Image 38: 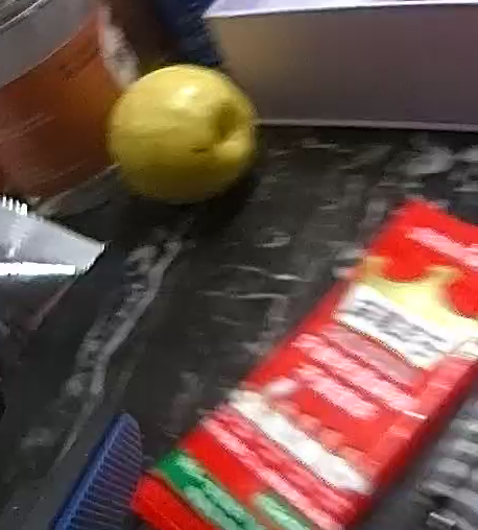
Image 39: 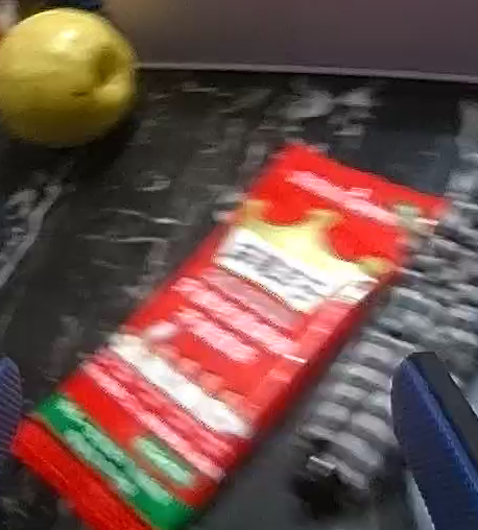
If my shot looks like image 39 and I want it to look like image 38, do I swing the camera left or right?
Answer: Left
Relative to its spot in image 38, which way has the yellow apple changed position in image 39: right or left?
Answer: Left
